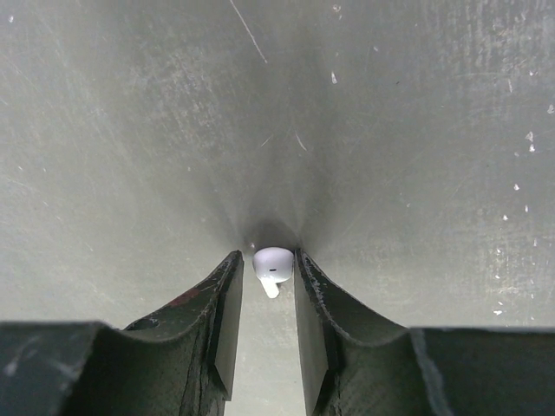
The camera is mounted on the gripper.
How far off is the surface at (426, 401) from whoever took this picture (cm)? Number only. 3.1
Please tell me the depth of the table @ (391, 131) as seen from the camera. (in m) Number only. 0.111
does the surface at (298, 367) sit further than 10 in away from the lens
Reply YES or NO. NO
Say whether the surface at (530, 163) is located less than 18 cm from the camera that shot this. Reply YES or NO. YES
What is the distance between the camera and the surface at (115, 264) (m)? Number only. 0.177
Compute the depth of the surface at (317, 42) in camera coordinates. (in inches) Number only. 3.9
